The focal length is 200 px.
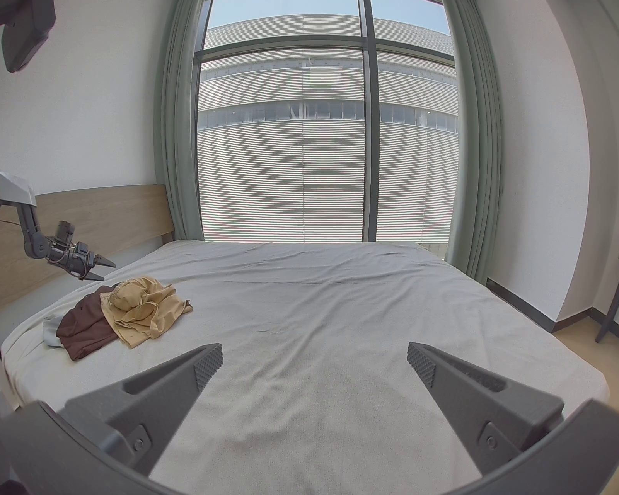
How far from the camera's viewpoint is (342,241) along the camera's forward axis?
5.394 ft

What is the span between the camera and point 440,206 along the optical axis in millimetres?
1425

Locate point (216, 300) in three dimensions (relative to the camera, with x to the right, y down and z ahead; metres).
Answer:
(-0.343, 0.195, 0.688)

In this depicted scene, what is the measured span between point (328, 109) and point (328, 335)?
5.139ft

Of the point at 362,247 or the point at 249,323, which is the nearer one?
the point at 249,323

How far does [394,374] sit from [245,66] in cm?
211.4

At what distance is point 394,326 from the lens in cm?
53.3

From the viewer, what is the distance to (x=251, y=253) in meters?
1.216

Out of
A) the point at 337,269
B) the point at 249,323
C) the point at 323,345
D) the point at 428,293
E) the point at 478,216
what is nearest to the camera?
the point at 323,345

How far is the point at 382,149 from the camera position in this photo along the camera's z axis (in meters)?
1.341

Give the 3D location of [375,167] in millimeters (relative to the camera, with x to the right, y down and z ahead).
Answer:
(478, -586, 1352)

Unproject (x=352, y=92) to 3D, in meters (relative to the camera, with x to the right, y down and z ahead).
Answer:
(0.339, -1.230, 1.321)

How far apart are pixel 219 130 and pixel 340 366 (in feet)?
5.819

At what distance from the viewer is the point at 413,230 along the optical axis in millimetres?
1485

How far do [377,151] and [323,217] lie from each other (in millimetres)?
657

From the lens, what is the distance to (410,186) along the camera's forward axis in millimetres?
1402

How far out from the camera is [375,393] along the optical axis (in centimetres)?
33.1

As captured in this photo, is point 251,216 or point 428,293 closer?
point 428,293

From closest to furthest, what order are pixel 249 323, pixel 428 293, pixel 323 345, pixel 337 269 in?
pixel 323 345 → pixel 249 323 → pixel 428 293 → pixel 337 269

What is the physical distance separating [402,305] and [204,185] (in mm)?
1656

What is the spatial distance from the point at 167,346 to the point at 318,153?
4.907ft

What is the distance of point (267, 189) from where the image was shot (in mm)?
1532

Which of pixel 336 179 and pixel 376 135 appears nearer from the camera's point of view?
pixel 376 135
